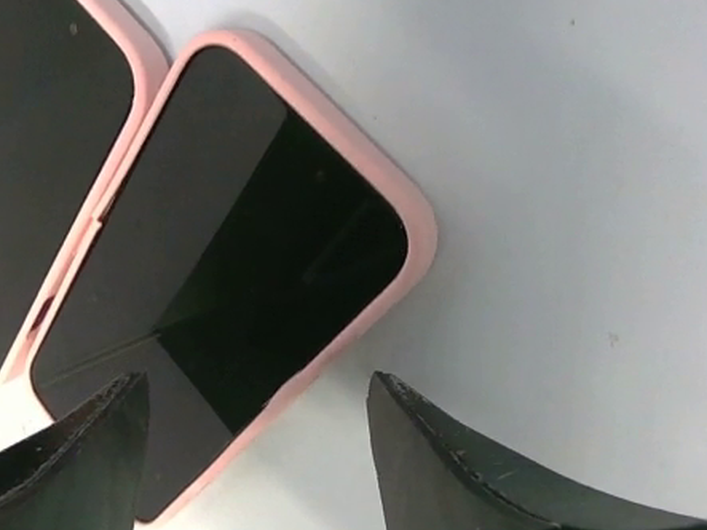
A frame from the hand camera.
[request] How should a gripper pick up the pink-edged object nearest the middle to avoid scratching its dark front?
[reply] Grip it gently by the edges
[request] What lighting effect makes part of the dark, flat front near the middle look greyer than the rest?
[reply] Reflections on its glossy surface
[request] What's the along-axis gap between the gripper tips and the red-cased phone at pixel (16, 152)? (Unit: centimetres) No need to be exact.
[reply] 8 centimetres
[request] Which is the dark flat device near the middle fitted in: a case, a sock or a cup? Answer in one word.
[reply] Case
